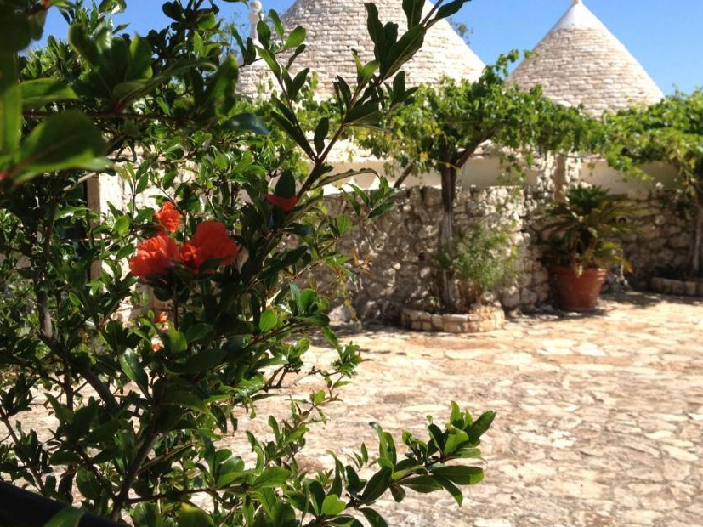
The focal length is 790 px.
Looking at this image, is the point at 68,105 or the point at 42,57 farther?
the point at 42,57

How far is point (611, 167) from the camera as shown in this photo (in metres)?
11.8

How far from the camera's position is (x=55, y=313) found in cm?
167

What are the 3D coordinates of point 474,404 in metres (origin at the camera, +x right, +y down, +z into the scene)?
(0.91, 1.03, 5.82)

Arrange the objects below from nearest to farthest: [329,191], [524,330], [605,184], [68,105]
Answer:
[68,105]
[524,330]
[329,191]
[605,184]

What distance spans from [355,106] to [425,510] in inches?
126

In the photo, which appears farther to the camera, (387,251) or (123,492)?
(387,251)

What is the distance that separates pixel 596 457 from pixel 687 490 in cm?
61

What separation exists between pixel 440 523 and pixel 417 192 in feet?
20.0

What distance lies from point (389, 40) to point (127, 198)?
697cm

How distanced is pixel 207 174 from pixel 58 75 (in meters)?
0.37

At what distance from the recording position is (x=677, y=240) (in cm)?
1253

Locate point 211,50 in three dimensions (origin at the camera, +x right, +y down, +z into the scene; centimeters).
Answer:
(-24, -36, 135)

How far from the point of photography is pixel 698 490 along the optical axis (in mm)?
4229

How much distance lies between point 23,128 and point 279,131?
0.79m

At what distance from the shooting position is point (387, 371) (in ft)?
22.5

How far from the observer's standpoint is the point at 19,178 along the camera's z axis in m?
0.46

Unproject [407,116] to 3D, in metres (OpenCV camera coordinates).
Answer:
(0.62, -1.61, 8.63)

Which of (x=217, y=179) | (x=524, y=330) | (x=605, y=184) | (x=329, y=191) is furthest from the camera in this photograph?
(x=605, y=184)

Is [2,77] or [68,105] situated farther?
[68,105]

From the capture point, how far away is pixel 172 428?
3.56 ft

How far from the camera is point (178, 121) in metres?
0.91

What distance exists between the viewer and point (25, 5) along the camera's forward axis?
755mm
